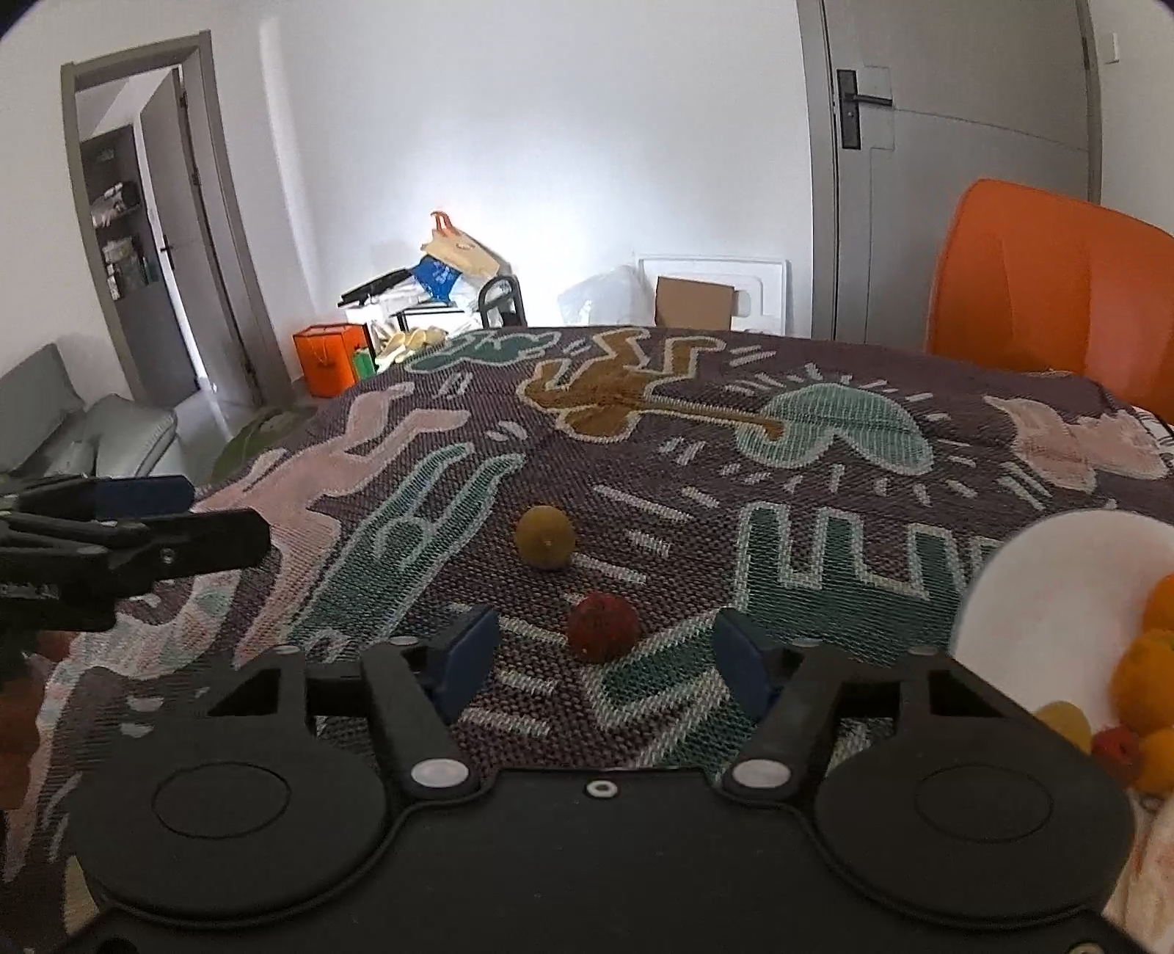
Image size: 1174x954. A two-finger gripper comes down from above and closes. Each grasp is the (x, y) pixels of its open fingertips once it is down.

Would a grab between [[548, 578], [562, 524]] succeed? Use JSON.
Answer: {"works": true}

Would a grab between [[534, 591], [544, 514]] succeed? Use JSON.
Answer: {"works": true}

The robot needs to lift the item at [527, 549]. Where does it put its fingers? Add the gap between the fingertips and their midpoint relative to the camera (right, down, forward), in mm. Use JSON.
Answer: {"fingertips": [[483, 546], [617, 547]], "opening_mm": 61, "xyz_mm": [-24, 27, 238]}

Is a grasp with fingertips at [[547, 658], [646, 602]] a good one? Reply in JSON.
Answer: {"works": true}

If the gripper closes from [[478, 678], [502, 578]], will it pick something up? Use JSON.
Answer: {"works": false, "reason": "misses"}

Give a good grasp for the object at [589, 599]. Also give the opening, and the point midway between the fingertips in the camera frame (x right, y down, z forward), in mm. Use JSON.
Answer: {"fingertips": [[539, 645], [666, 622]], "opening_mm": 48, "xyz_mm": [0, 55, 197]}

